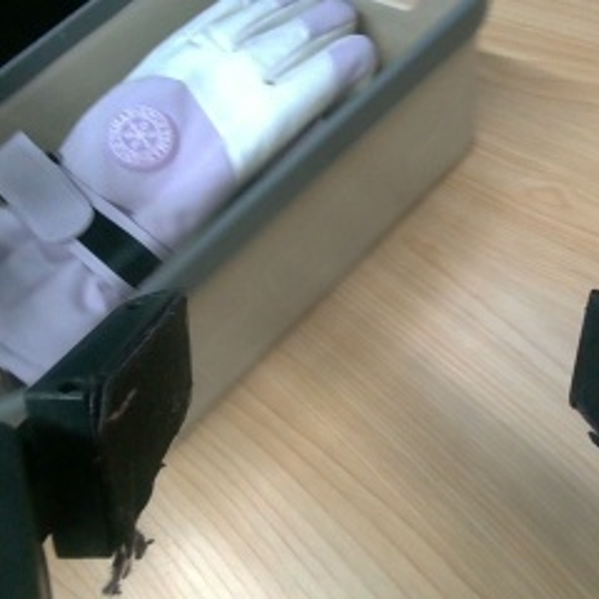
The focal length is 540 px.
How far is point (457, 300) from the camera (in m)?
0.241
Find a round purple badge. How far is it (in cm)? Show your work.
Pixel: (141, 128)
Edges: (111, 137), (175, 137)
Apparent size = 175 - 111 = 64 px
Physical size ~ 2.9 cm
Distance from the camera = focal length * physical size / apparent size = 540 * 2.9 / 64 = 24.5 cm
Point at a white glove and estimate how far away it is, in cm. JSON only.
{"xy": [250, 71], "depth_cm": 25.0}
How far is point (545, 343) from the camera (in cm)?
22.2
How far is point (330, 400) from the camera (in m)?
0.234
